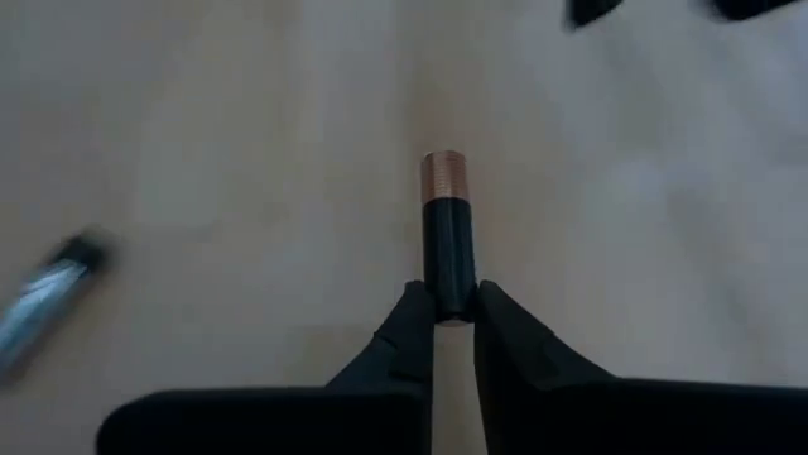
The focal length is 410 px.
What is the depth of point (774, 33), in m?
0.282
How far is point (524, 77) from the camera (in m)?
0.199
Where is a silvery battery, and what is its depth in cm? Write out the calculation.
Pixel: (46, 297)
Edges: (23, 289), (61, 320)
Apparent size = √((61 − 23)² + (320 − 289)²) = 49 px
Physical size ≈ 1.3 cm
Depth = focal length × physical size / apparent size = 410 × 1.3 / 49 = 10.9 cm
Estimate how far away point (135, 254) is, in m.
0.122
